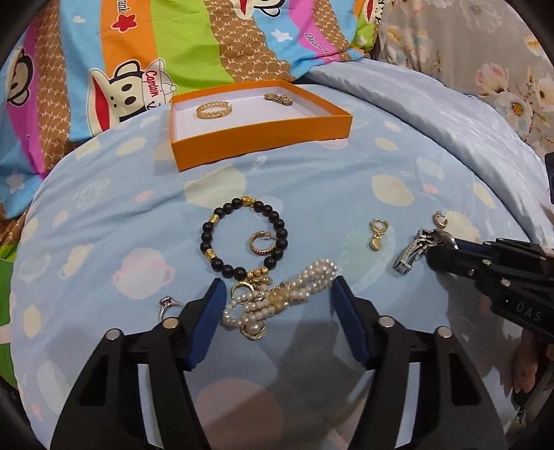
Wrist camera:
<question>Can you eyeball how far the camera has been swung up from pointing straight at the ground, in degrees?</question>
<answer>38</answer>
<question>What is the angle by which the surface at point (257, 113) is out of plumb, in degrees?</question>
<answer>89</answer>
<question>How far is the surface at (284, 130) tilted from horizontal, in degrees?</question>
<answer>87</answer>
